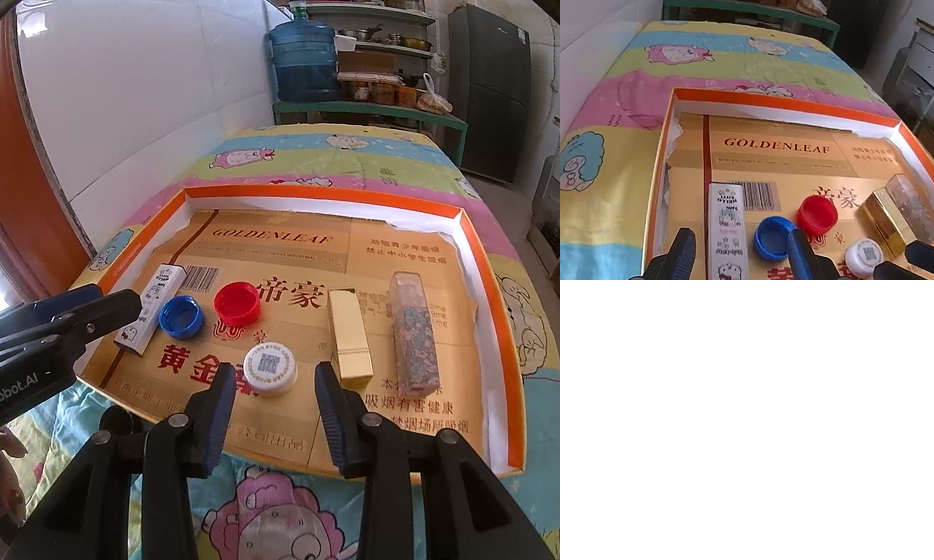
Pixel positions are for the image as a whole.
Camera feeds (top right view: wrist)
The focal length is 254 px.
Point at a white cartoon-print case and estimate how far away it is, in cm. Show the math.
Position in the image: (728, 237)
Opposite edges: (707, 237), (745, 236)
Span in the image = sqrt((745 - 707)^2 + (237 - 236)^2) = 38 px
Physical span: about 2.4 cm
Depth = focal length * physical span / span in the image = 254 * 2.4 / 38 = 16.0 cm
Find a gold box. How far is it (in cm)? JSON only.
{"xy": [888, 223], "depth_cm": 18.6}
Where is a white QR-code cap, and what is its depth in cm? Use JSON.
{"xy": [864, 257], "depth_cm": 16.0}
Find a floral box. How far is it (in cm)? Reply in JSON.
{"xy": [914, 206], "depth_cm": 19.8}
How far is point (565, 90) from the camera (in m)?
0.211
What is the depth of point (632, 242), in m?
0.150
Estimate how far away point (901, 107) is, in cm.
139.9
